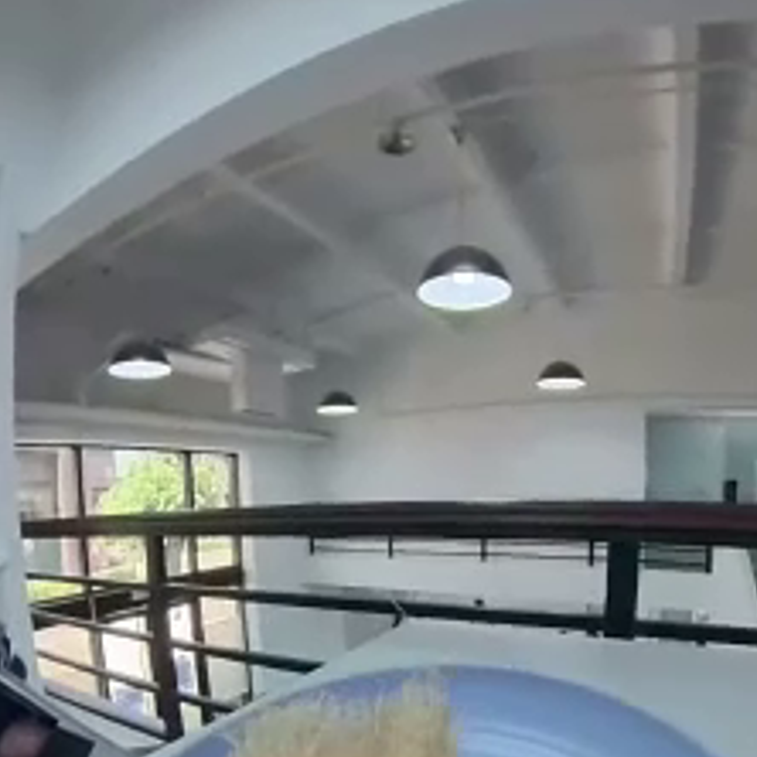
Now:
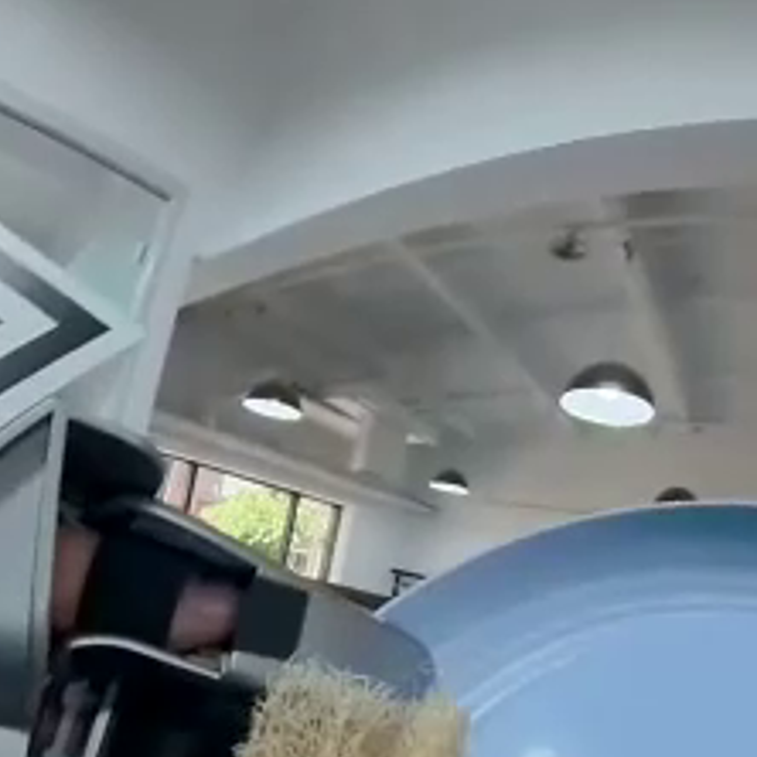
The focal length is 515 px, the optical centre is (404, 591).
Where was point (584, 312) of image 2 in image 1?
[429, 203]
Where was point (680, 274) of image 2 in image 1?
[517, 150]
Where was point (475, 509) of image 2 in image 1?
[369, 426]
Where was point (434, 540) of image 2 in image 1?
[336, 466]
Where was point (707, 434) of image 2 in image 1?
[578, 304]
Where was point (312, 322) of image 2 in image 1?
[159, 274]
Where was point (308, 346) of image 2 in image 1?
[160, 297]
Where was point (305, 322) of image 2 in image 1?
[152, 275]
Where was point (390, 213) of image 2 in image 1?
[201, 143]
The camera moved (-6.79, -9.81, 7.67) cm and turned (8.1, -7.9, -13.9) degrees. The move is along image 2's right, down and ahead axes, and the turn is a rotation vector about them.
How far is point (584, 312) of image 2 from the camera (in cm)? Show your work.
In image 1: (429, 203)
Lens distortion: too large to triangulate
Depth ≈ 409.5 cm
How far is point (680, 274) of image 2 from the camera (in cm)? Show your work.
In image 1: (517, 150)
Lens distortion: too large to triangulate
Depth ≈ 336.9 cm
